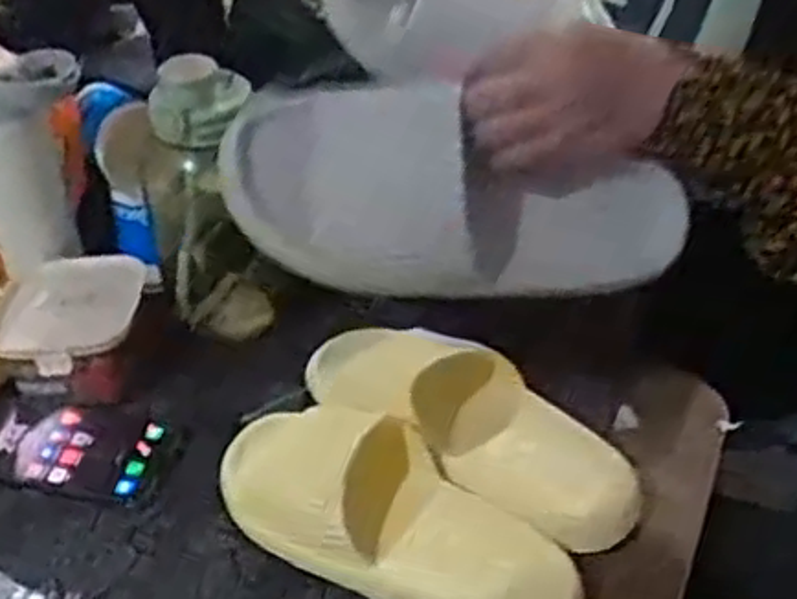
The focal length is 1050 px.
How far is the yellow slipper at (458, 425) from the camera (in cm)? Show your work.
Opposite edges: (329, 339), (639, 521)
Physical size across the view ≈ 24.0 cm
Apparent size = √((639 − 329)² + (521 − 339)²) = 359 px
Distance from the camera = focal length × physical size ÷ apparent size = 1050 × 24.0 ÷ 359 = 70.2 cm
